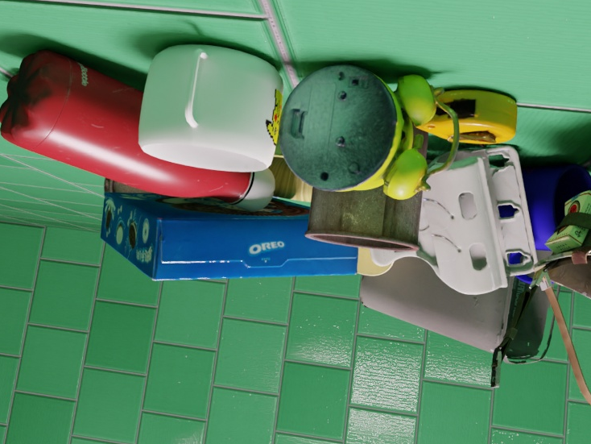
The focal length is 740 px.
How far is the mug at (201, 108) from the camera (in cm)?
49.4
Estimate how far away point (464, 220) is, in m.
0.617
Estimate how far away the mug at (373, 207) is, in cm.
60.4
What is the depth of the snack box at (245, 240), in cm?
74.5
